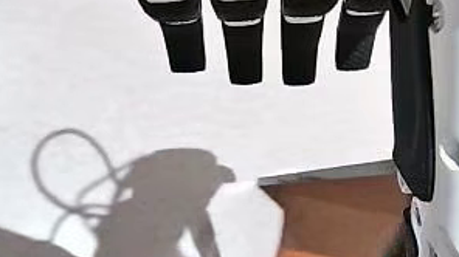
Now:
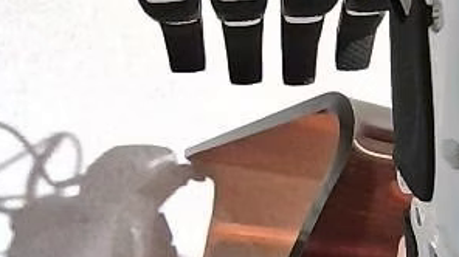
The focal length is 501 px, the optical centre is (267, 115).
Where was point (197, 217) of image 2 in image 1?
[267, 242]
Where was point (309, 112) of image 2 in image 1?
[378, 170]
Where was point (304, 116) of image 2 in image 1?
[373, 173]
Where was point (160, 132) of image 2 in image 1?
[236, 161]
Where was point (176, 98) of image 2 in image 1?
[251, 130]
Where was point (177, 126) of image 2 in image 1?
[251, 156]
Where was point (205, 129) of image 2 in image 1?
[277, 160]
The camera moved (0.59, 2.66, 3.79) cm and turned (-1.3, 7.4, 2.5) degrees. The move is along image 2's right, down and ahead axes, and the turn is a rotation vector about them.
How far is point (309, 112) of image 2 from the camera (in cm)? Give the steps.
Match in image 1: (378, 170)
Lens distortion: small
Corrected for the turn = (378, 170) rotated by (1.3, -7.4, -2.5) degrees = (313, 154)
Parallax in y = 154 - 112 = 42 px
Pixels from centre = 154 - 115 = 39 px
Depth = (focal length × move down - pixels from centre × move ahead) / parallax = (501 × 2.66 - 39 × 3.79) / 42 = (1332.66 - 147.81) / 42 = 1184.85 / 42 = 28.2 cm
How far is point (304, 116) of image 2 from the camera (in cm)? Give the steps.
Match in image 1: (373, 173)
Lens distortion: small
Corrected for the turn = (373, 173) rotated by (1.3, -7.4, -2.5) degrees = (309, 157)
Parallax in y = 157 - 116 = 41 px
Pixels from centre = 157 - 115 = 42 px
Depth = (focal length × move down - pixels from centre × move ahead) / parallax = (501 × 2.66 - 42 × 3.79) / 41 = (1332.66 - 159.18) / 41 = 1173.48 / 41 = 28.6 cm
